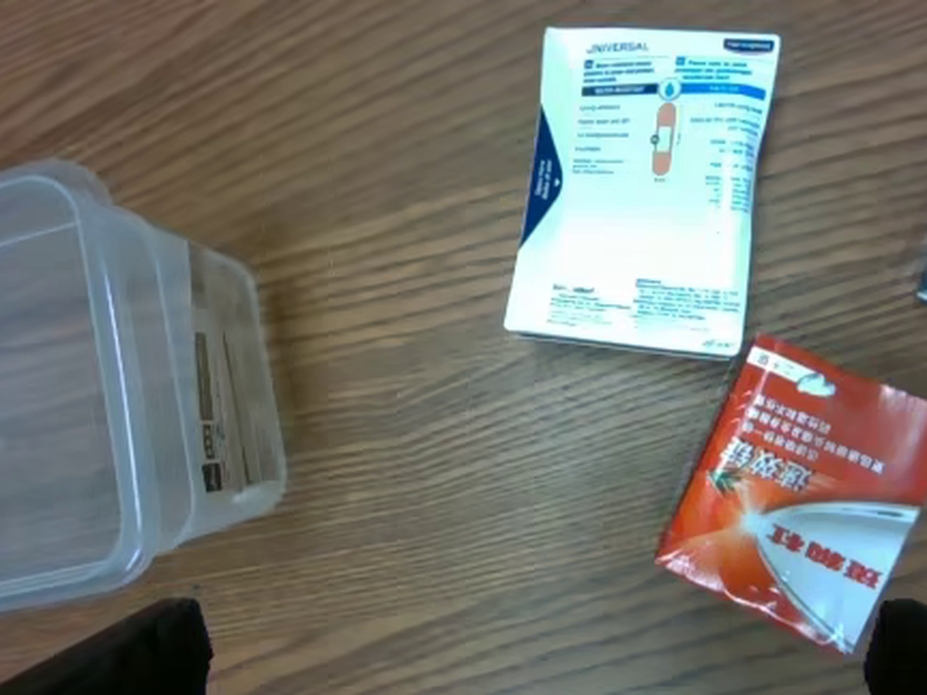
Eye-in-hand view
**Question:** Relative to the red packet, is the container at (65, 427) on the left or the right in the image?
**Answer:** left

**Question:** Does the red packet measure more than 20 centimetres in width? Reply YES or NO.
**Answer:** NO

